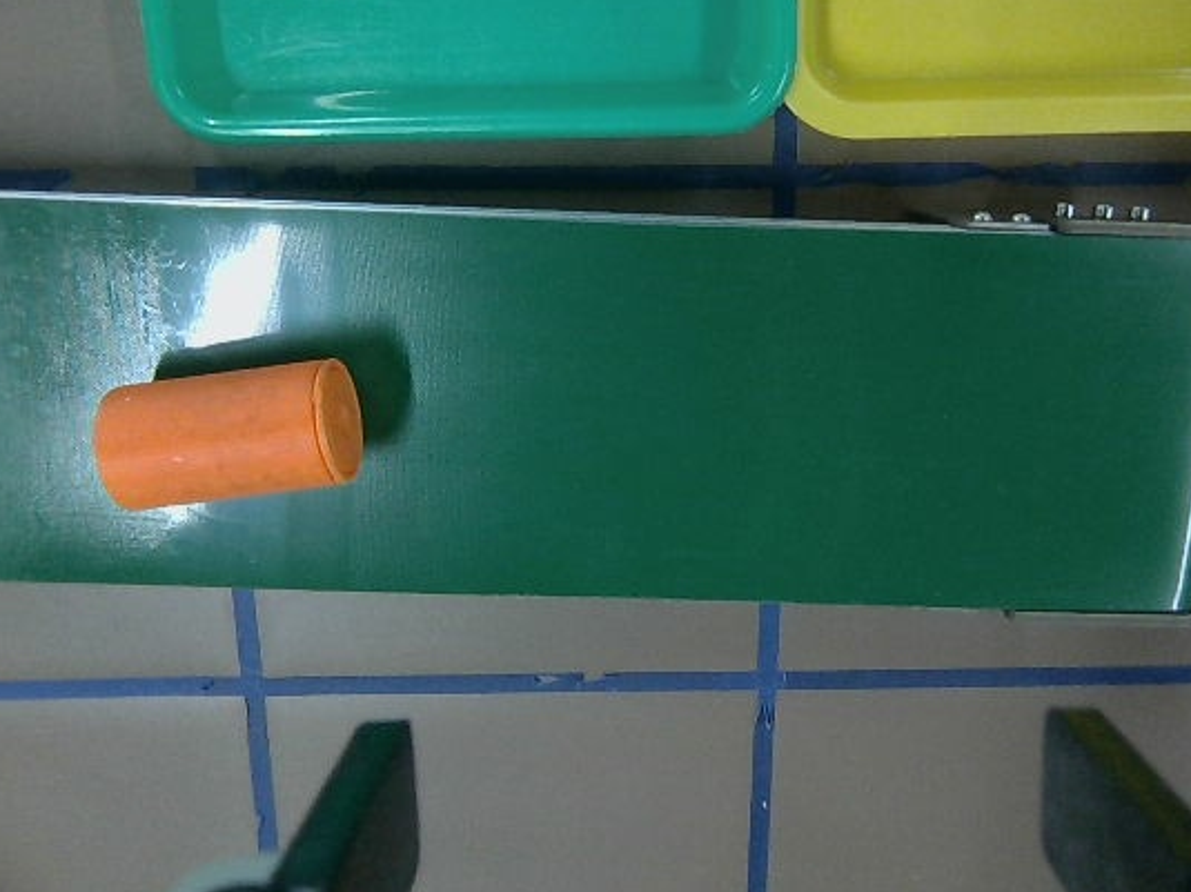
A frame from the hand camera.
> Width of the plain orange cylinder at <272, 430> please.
Just about 4.3 centimetres.
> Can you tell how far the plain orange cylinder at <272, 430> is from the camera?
Estimated at 35.8 centimetres.
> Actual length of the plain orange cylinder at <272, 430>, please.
Looks like 9.0 centimetres.
